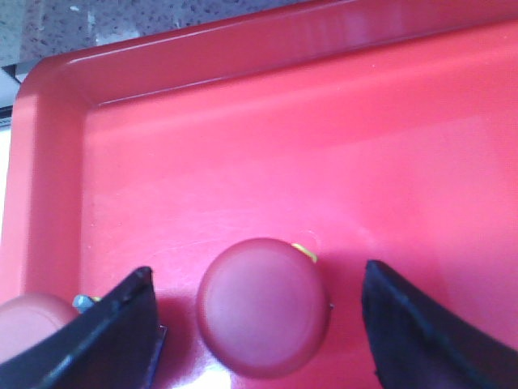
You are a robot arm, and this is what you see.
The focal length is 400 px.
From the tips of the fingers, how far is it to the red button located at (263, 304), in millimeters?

The gap is 6 mm.

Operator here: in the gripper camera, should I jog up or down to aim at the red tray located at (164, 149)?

Looks like up.

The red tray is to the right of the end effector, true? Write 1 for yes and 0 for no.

0

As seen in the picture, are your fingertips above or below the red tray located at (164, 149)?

In the picture, the fingertips are below the red tray located at (164, 149).

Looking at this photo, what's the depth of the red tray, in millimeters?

Its depth is about 223 mm.

